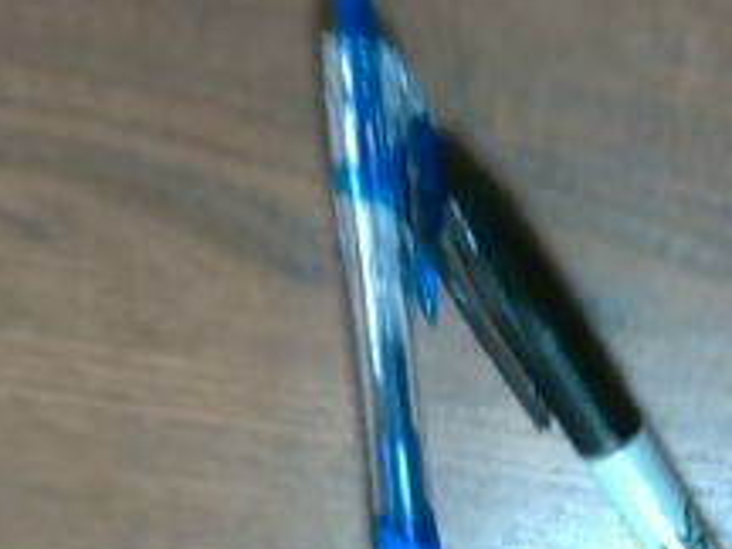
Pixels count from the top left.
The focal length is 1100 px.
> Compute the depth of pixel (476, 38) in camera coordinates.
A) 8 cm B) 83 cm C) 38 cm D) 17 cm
D)
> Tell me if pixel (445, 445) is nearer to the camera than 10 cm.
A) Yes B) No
B)
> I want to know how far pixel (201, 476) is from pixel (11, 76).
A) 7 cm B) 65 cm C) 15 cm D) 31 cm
A)
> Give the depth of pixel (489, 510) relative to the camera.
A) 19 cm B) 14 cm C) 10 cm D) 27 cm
A)
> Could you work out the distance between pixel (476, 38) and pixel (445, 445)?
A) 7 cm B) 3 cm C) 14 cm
A)
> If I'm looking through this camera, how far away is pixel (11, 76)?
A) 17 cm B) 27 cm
A)
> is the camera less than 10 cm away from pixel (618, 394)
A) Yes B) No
B)
